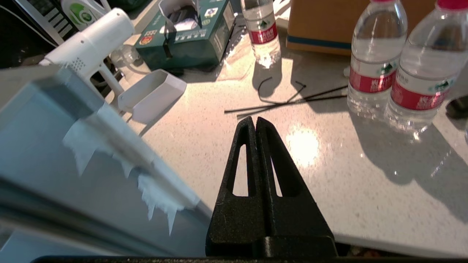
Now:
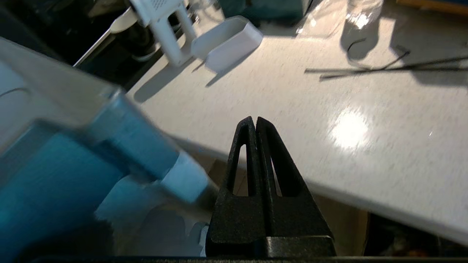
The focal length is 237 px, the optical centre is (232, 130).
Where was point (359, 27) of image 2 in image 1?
[267, 67]
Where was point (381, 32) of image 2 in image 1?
[284, 70]
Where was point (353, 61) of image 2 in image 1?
[263, 98]
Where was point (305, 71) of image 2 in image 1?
[225, 112]
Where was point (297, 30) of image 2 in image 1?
[216, 75]
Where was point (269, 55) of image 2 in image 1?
[193, 100]
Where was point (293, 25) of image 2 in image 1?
[212, 70]
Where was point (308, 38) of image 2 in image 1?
[225, 82]
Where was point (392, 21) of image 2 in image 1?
[291, 60]
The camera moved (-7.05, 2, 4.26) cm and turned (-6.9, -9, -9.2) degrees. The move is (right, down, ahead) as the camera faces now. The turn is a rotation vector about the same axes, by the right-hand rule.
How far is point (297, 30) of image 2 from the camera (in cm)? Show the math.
Same point in image 1: (216, 75)
Lens distortion: small
With the camera's turn undone = (216, 75) rotated by (6.9, 9, 9.2) degrees = (265, 45)
Parallax in x = 265 - 297 = -32 px
Pixels from centre = 265 - 232 = 33 px
Depth = (focal length * move right - pixels from centre * move ahead) / parallax = (237 * (-7.05) - 33 * 4.26) / (-32) = (-1670.85 - 140.58) / (-32) = -1811.43 / (-32) = 56.6 cm
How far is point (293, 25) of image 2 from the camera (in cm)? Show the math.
Same point in image 1: (212, 70)
Lens distortion: small
With the camera's turn undone = (212, 70) rotated by (6.9, 9, 9.2) degrees = (262, 39)
Parallax in x = 262 - 293 = -31 px
Pixels from centre = 262 - 232 = 30 px
Depth = (focal length * move right - pixels from centre * move ahead) / parallax = (237 * (-7.05) - 30 * 4.26) / (-31) = (-1670.85 - 127.8) / (-31) = -1798.65 / (-31) = 58.0 cm
